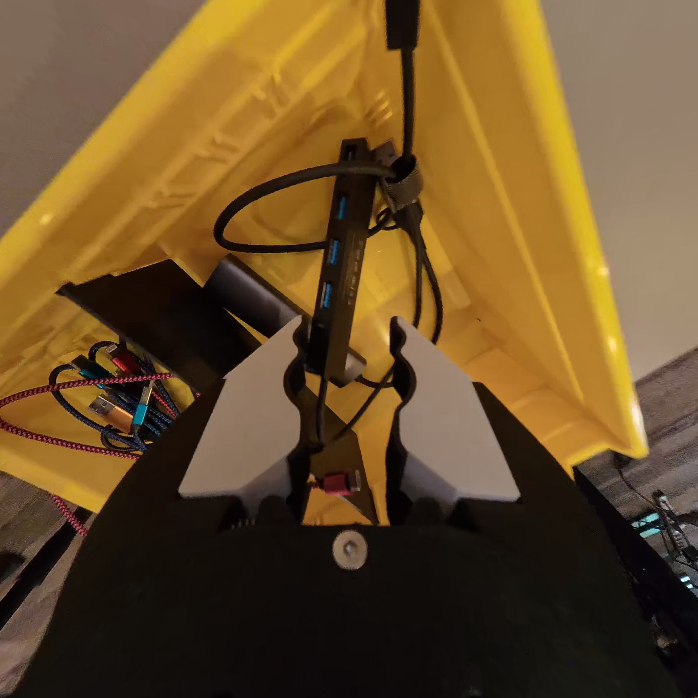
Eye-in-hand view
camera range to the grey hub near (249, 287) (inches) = 6.6
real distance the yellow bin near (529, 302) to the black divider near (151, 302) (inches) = 6.7
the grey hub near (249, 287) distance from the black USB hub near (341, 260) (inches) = 2.4
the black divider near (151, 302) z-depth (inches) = 5.1
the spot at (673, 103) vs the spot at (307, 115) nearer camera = spot at (307, 115)
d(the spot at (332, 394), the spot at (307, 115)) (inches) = 6.7
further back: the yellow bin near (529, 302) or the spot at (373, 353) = spot at (373, 353)
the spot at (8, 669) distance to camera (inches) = 70.2
